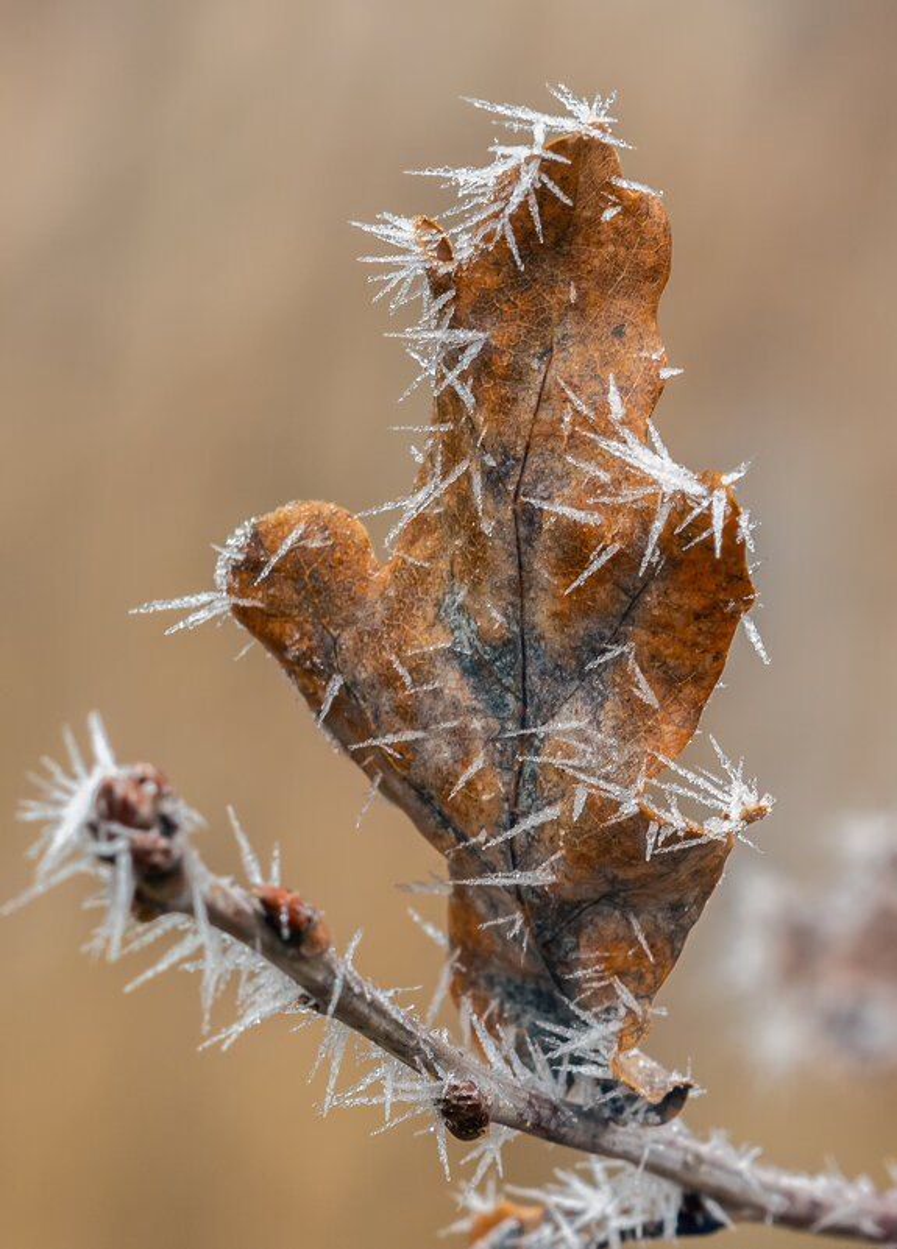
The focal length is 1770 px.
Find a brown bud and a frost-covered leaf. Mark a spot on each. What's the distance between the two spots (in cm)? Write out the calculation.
Brown bud: at (136, 799), depth ≈ 8.5 cm
Frost-covered leaf: at (531, 596), depth ≈ 10.9 cm
Gap in the image plane ≈ 2.2 cm
Depth gap = 10.9 - 8.5 = 2.4 cm
Straight-line distance = sqrt(gap in the image plane^2 + depth gap^2) = sqrt(2.2^2 + 2.4^2) = 3.3 cm
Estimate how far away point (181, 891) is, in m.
0.087
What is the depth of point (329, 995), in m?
0.096
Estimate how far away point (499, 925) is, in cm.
11.5
